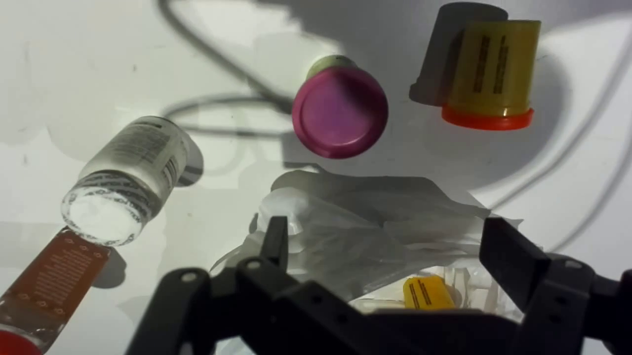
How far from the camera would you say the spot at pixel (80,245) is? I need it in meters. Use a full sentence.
Seen from the camera, the spot at pixel (80,245) lies at a depth of 0.288 m.
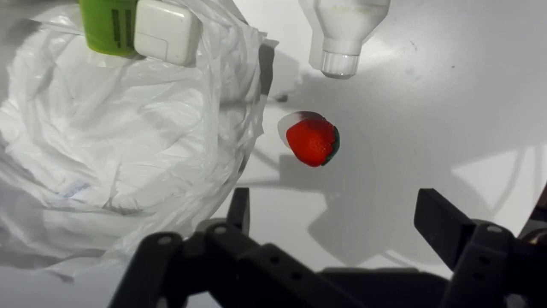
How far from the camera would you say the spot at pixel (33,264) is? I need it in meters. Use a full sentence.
Seen from the camera, the spot at pixel (33,264) lies at a depth of 0.317 m.
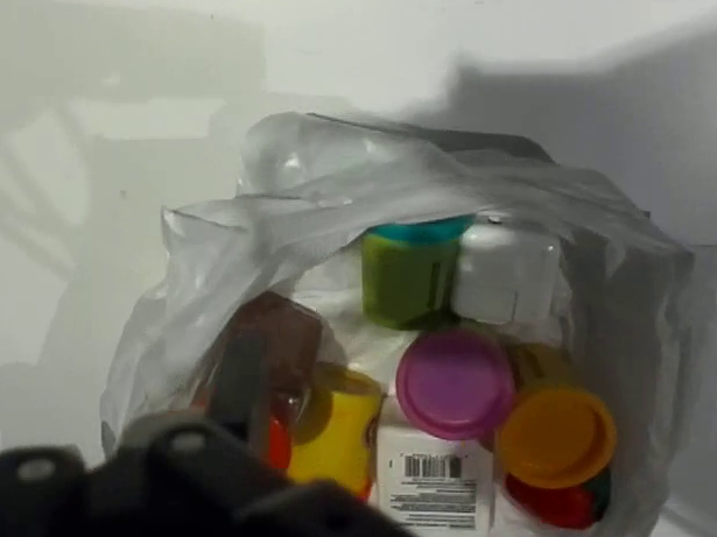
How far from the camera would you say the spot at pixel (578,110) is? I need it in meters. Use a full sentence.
Seen from the camera, the spot at pixel (578,110) lies at a depth of 0.382 m.
